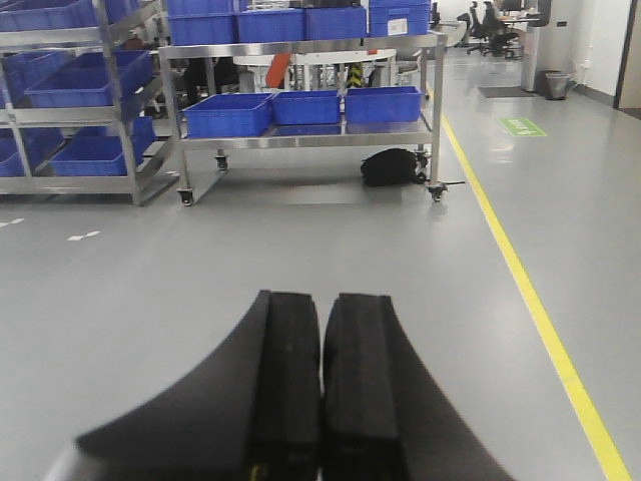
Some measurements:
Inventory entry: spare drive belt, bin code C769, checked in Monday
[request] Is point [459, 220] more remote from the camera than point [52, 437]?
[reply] Yes.
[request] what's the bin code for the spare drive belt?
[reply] C769
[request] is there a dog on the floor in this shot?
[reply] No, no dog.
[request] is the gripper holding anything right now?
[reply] No, the gripper doesn't appear to be holding or touching anything.
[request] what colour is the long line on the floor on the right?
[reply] The line is yellow.
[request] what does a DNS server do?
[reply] It translates domain names into IP addresses.
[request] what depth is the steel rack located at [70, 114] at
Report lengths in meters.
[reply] 2.65 m.
